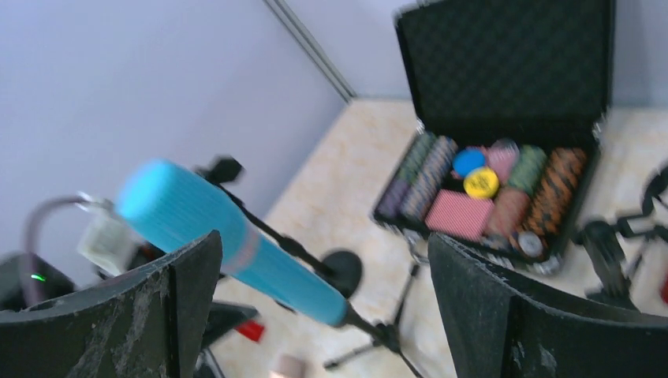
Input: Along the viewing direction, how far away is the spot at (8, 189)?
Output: Roughly 61.4 centimeters from the viewpoint.
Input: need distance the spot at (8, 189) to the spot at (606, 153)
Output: approx 97.8 centimeters
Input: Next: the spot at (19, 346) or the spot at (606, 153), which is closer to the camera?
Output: I'd say the spot at (19, 346).
